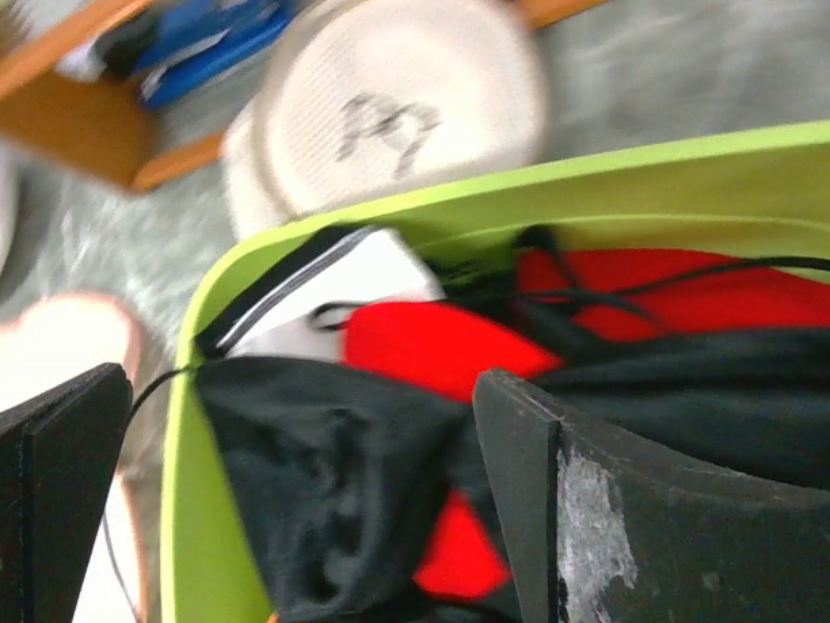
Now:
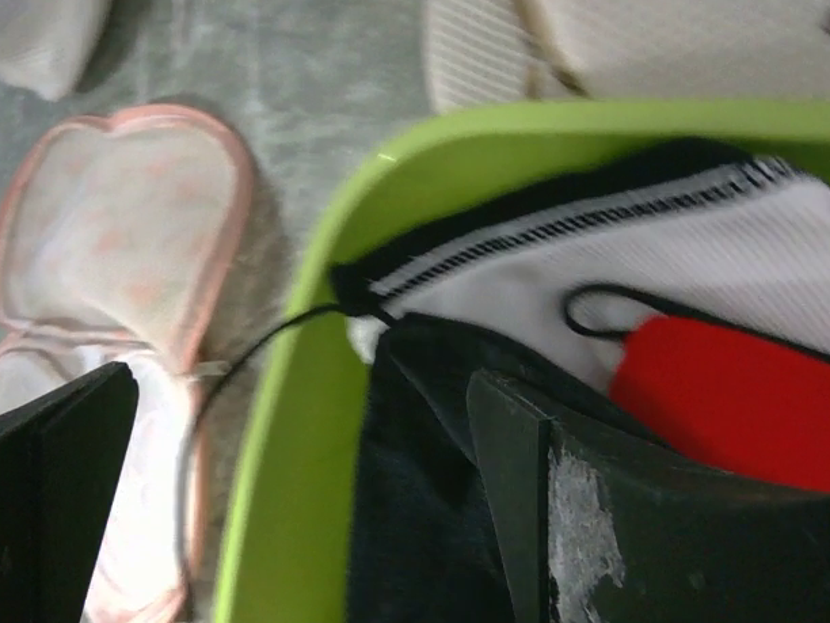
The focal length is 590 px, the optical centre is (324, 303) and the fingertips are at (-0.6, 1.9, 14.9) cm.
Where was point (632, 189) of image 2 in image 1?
[321, 253]
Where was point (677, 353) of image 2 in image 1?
[375, 326]
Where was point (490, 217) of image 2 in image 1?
[268, 286]
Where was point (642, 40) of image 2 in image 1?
[331, 193]
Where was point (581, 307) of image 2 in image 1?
[320, 319]
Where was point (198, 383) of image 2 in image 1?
[121, 481]
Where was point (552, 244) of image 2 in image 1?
[297, 291]
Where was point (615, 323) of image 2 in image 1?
[336, 321]
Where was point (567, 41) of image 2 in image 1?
[295, 200]
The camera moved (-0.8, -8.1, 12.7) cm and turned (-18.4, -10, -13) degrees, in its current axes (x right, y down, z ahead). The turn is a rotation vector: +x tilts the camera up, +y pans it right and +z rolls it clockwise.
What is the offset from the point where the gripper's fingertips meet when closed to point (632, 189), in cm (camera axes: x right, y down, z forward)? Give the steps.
Match in image 1: (321, 253)
Lens distortion: small
Without the rotation = (321, 253) rotated by (18.4, 10, 13) degrees = (465, 61)
Parallax in x = 465 - 632 = -167 px
Pixels from centre = 465 - 324 = 141 px
Depth = (focal length * move right - pixels from centre * move ahead) / parallax = (590 * (-0.8) - 141 * 12.7) / (-167) = (-472 - 1790.7) / (-167) = -2262.7 / (-167) = 13.5 cm
Right of the camera = (x - centre x) * depth / focal length = (632 - 324) * 13.5 / 590 = 7.0 cm
Down from the camera = (y - centre y) * depth / focal length = (189 - 303) * 13.5 / 590 = -2.6 cm
From the fingertips = (right, down, depth) - fingertips = (7.0, -2.6, 13.5) - (-0.6, 1.9, 14.9) = (7.6, -4.5, -1.4) cm
Between the fingers? no
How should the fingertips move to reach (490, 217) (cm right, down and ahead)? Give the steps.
Match in image 1: (268, 286)
Lens distortion: small
Without the rotation = (268, 286) rotated by (18.4, 10, 13) degrees = (399, 88)
Parallax in y = 88 - 217 = -129 px
Pixels from centre = 88 - 303 = -215 px
Depth = (focal length * move down - pixels from centre * move ahead) / parallax = (590 * (-8.1) - (-215) * 12.7) / (-129) = (-4779 - (-2730.5)) / (-129) = -2048.5 / (-129) = 15.9 cm
Right of the camera = (x - centre x) * depth / focal length = (490 - 324) * 15.9 / 590 = 4.5 cm
Down from the camera = (y - centre y) * depth / focal length = (217 - 303) * 15.9 / 590 = -2.3 cm
From the fingertips = (right, down, depth) - fingertips = (4.5, -2.3, 15.9) - (-0.6, 1.9, 14.9) = (5.1, -4.2, 1.0) cm
Between the fingers? no
